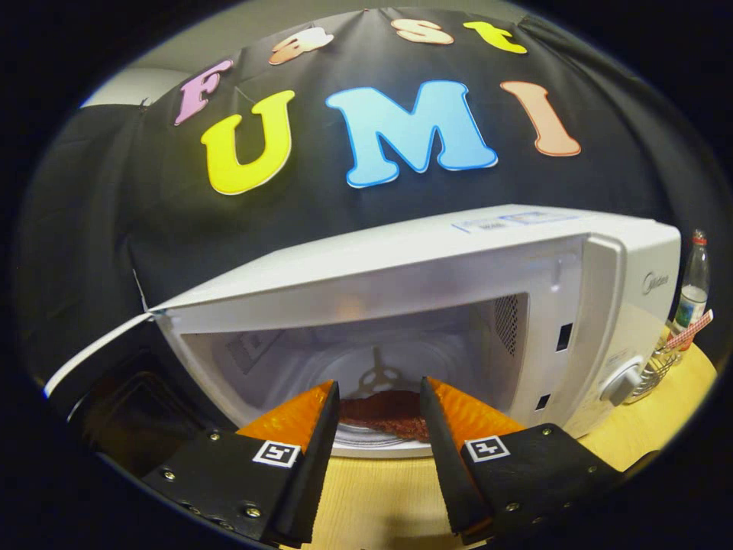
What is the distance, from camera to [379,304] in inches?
4.06

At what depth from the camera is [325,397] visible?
0.401 ft

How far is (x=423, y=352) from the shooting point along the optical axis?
317mm

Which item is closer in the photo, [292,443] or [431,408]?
[292,443]

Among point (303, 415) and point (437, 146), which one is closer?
point (303, 415)

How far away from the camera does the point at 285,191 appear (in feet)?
1.721

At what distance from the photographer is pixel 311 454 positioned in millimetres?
68

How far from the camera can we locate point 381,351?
0.344m

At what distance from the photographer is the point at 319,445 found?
7.7 centimetres

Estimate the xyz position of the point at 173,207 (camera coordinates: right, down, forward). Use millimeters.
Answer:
(-579, -238, 556)

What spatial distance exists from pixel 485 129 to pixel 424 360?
55.0 cm

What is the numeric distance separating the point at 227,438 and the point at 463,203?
54.6 centimetres

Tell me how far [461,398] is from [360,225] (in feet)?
1.522

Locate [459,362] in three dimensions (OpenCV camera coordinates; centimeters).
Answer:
(11.4, 12.4, 27.7)

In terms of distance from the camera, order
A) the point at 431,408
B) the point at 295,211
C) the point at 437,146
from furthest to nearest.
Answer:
the point at 295,211
the point at 437,146
the point at 431,408

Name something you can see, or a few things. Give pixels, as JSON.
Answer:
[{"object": "pale wooden table", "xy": [653, 431]}, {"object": "white box-shaped microwave", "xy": [417, 260]}, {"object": "clear plastic bottle", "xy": [693, 286]}, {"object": "small silver wire basket", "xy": [653, 367]}]

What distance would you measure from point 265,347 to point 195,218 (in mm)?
520

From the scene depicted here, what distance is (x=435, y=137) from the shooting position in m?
0.448
